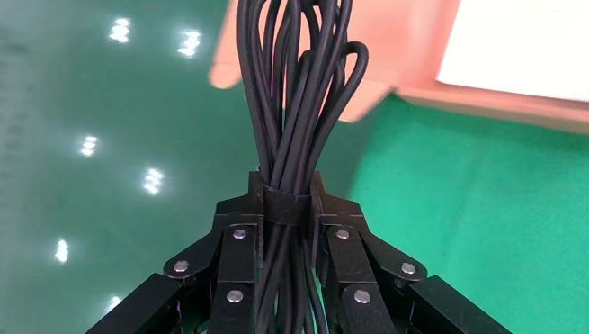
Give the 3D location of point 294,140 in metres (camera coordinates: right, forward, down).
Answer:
(0.000, 0.142, -0.009)

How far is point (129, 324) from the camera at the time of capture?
0.272 feet

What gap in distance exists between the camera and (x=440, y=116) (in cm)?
34.6

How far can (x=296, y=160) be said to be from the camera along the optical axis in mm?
143

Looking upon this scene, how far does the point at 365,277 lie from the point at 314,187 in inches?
2.21

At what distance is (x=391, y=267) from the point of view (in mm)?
111

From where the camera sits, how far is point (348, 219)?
0.134 meters

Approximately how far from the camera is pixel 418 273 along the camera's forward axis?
0.110 meters

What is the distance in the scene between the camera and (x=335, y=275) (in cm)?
10.4

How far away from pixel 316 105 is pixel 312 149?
0.055 ft

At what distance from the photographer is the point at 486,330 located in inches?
3.52

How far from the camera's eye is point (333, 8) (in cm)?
13.5

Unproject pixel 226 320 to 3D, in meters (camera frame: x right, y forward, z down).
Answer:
(-0.015, 0.085, 0.034)

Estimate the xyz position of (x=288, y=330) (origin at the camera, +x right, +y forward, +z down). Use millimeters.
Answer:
(-3, 150, 64)

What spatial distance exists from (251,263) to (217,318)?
0.071ft
